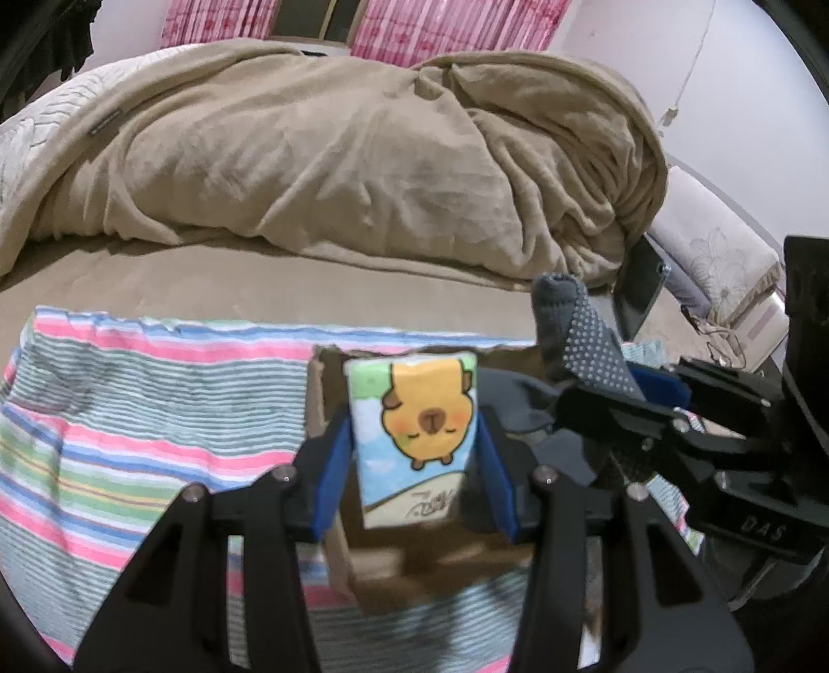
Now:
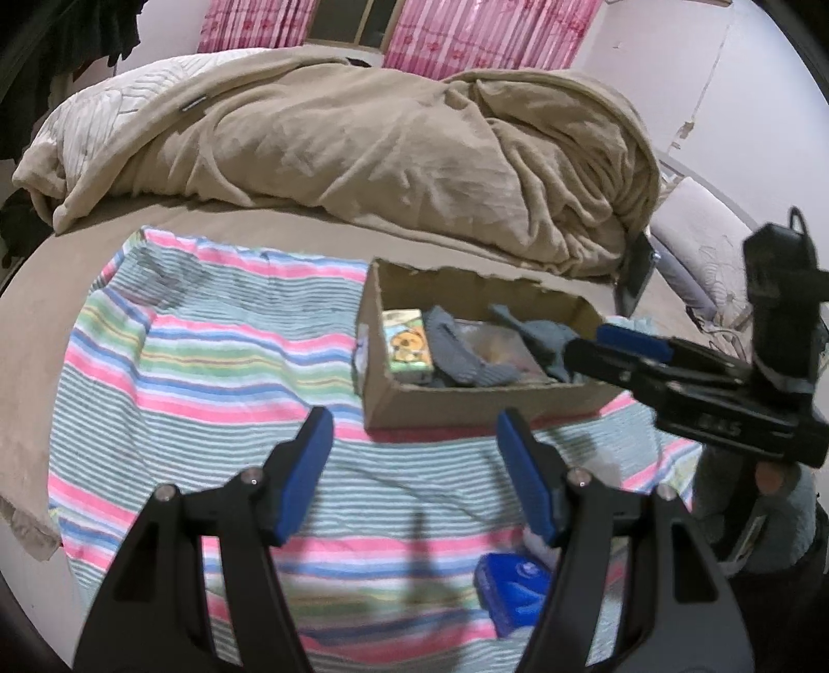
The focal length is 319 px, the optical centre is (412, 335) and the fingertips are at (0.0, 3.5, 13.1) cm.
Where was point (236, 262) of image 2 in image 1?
[143, 346]
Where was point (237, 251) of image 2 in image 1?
[143, 328]
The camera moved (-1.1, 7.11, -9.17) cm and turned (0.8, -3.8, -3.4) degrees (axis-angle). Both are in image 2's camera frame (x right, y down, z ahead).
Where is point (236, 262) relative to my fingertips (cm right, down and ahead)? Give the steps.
In image 1: (143, 346)
Lens distortion: too large to triangulate
Estimated depth ≈ 27.4 cm
Right of the camera ≈ -17.3 cm
Down from the camera ≈ -7.2 cm
From the fingertips = (right, down, depth) − fingertips = (-17.3, -7.2, 27.4) − (0.0, 3.5, 13.1) = (-17.3, -10.7, 14.3) cm
Between the fingers? no
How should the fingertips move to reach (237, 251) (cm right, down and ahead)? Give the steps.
In image 1: (143, 328)
Lens distortion: too large to triangulate
Estimated depth ≈ 28.0 cm
Right of the camera ≈ -17.7 cm
Down from the camera ≈ -8.5 cm
From the fingertips = (right, down, depth) − fingertips = (-17.7, -8.5, 28.0) − (0.0, 3.5, 13.1) = (-17.7, -12.0, 14.9) cm
Between the fingers? no
